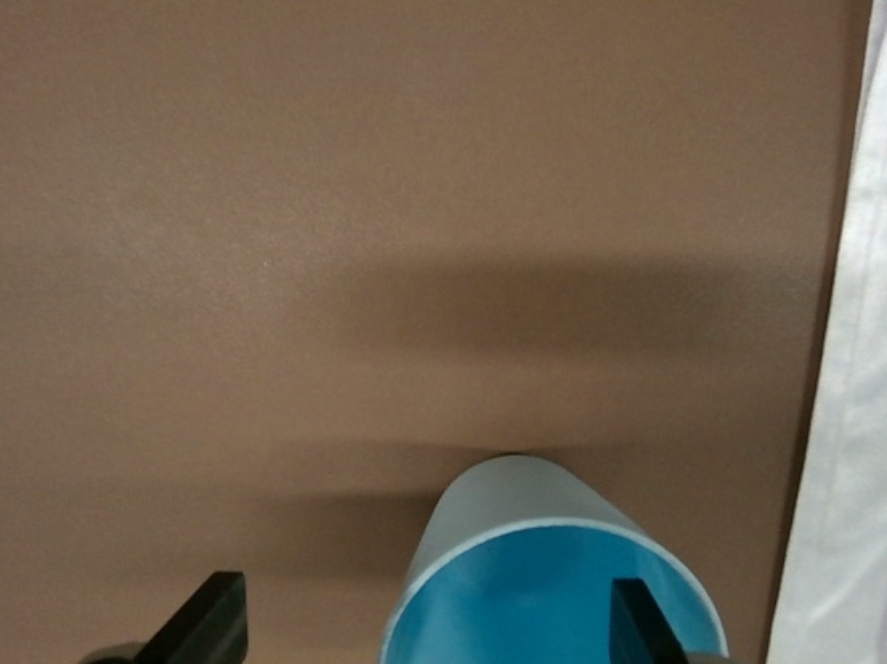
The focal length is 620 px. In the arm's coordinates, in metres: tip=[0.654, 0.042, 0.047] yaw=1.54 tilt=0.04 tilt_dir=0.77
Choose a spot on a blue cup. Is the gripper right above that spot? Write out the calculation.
Blue cup: at (549, 619)
Where the gripper would land: (434, 536)
Gap right in the image ≈ 0.038 m
Gap up in the image ≈ -0.025 m
Image right, in the arm's axes = (cos(yaw), sin(yaw)) = (cos(1.54), sin(1.54)) = (0.031, 1.000)
Image up, in the arm's axes = (-sin(yaw), cos(yaw)) = (-1.000, 0.031)
Move = gap right × image right + gap up × image up = 0.038 × (0.031, 1.000) + (-0.025) × (-1.000, 0.031) = (0.026, 0.037) m
New position = tip + move = (0.654, 0.042) + (0.026, 0.037) = (0.680, 0.079) m
Length of the move = √(0.026² + 0.037²) = 0.045 m
Lined up (within 0.02 m)? 0.045 ≥ 0.02, so no
